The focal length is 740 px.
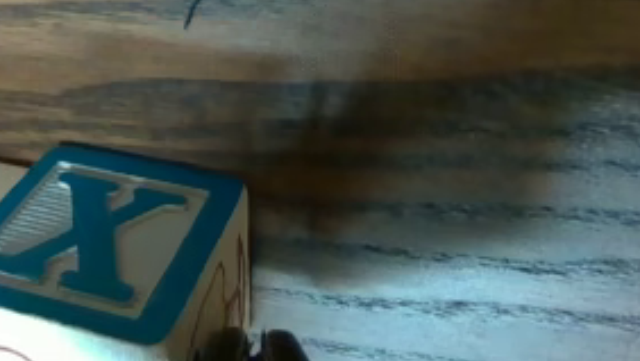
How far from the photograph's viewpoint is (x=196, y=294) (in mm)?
85

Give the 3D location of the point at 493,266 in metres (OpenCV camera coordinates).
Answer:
(0.022, 0.011, 0.099)

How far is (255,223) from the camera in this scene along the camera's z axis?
10.5 cm

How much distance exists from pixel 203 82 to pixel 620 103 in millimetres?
49

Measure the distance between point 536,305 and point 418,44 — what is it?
3.9cm

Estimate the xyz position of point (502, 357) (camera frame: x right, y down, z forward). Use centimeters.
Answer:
(2.5, 2.4, 10.7)

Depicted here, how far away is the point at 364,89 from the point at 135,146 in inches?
1.36

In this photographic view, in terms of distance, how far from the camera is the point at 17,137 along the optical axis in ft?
0.347

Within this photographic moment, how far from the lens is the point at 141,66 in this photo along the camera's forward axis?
9.4 cm

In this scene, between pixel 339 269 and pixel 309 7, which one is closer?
pixel 309 7

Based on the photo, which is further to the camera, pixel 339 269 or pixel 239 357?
pixel 339 269

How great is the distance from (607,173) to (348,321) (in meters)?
0.042

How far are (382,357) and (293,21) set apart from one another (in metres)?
0.054

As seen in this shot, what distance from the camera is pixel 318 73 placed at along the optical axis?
0.089 meters

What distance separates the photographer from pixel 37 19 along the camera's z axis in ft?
0.305

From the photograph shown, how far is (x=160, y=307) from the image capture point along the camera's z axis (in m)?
0.082

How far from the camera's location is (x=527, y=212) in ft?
0.305

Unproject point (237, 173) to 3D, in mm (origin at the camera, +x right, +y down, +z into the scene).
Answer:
(-11, -1, 100)

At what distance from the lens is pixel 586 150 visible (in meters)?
0.086
